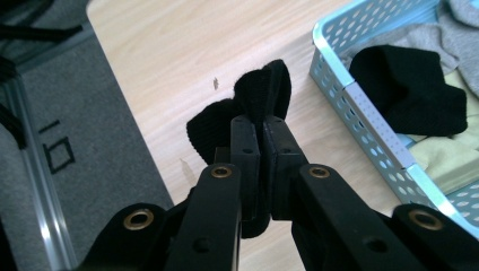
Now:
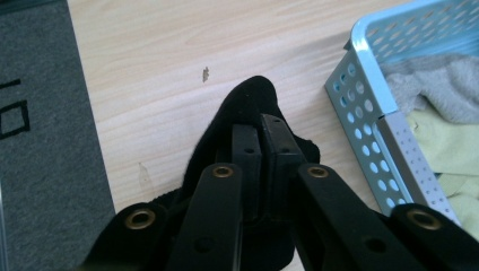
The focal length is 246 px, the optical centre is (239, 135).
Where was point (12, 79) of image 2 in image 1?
[53, 121]
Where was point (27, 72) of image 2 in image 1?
[63, 112]
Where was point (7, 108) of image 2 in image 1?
[53, 147]
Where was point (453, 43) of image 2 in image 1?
[410, 15]
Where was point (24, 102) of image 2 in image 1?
[66, 138]
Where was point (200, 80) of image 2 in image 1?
[212, 89]
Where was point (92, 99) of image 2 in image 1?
[137, 120]
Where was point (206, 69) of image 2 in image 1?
[215, 79]
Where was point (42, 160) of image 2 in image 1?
[90, 185]
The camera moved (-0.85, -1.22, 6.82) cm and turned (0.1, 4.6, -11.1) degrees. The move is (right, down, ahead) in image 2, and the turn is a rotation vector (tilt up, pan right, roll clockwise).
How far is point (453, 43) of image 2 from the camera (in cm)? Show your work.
In image 1: (410, 15)
Lens distortion: small
Without the rotation = (410, 15) rotated by (-0.1, -4.6, 11.1) degrees = (401, 53)
Parallax in x = 401 - 453 = -52 px
Pixels from centre = 401 - 239 = 162 px
Depth = (focal length × move right - pixels from centre × move ahead) / parallax = (246 × (-0.85) - 162 × 6.82) / (-52) = (-209.1 - 1104.84) / (-52) = -1313.94 / (-52) = 25.3 cm
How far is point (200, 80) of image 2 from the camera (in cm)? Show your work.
In image 1: (212, 89)
Lens distortion: small
Without the rotation = (212, 89) rotated by (-0.1, -4.6, 11.1) degrees = (201, 83)
Parallax in y = 83 - 80 = 3 px, too small to triangulate
Depth ≈ 23.8 cm
